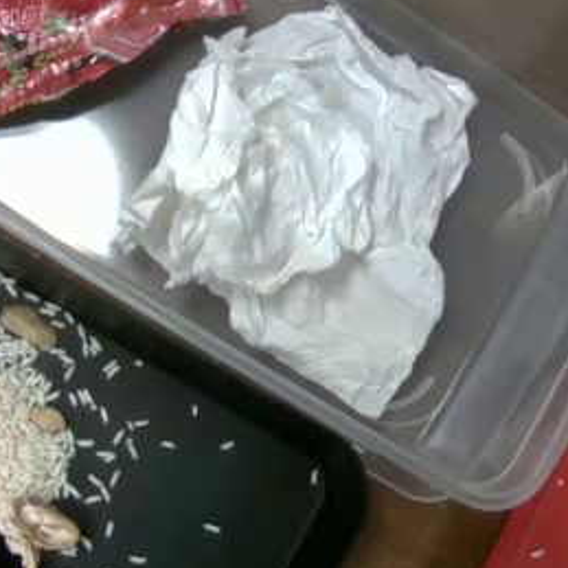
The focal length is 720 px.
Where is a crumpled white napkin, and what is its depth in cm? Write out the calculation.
Position in the image: (297, 200)
Opposite edges: (234, 331), (398, 56)
Apparent size = √((398 - 234)² + (331 - 56)²) = 320 px
Actual size ≈ 13.7 cm
Distance = focal length · actual size / apparent size = 720 · 13.7 / 320 = 30.8 cm
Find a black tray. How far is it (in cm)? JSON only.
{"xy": [209, 551], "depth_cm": 28.4}
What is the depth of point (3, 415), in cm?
27.6
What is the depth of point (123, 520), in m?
0.279
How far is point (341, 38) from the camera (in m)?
0.302
